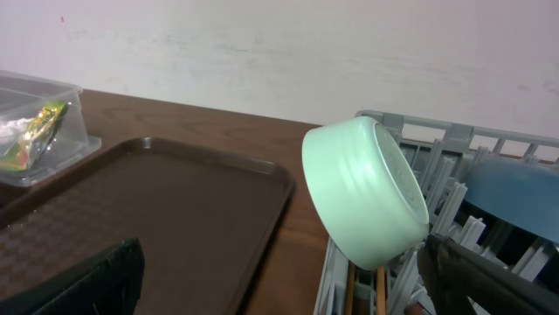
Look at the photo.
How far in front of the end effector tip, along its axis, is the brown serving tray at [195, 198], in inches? 9.8 in
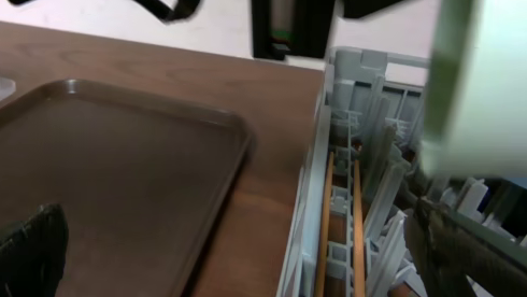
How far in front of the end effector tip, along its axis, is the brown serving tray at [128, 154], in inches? 9.8 in
